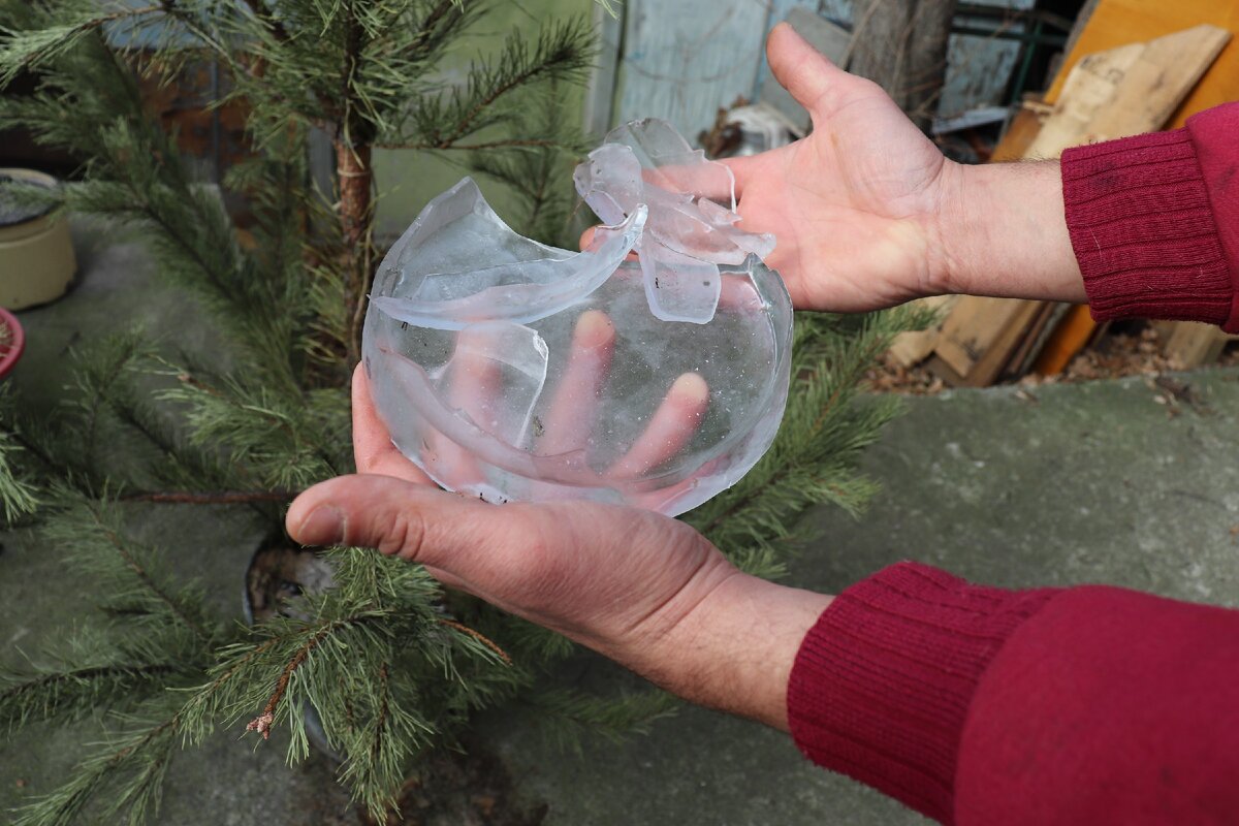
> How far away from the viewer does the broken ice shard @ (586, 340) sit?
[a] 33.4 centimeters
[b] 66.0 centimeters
b
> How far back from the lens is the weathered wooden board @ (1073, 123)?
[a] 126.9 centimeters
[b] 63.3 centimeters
a
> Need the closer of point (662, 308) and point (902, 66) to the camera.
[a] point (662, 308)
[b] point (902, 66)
a
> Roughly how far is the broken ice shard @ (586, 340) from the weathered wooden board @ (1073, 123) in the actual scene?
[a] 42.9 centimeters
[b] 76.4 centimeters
b
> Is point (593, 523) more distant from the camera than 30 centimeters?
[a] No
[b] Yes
b
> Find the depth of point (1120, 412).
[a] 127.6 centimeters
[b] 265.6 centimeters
a
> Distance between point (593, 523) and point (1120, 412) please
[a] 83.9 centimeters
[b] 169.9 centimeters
a
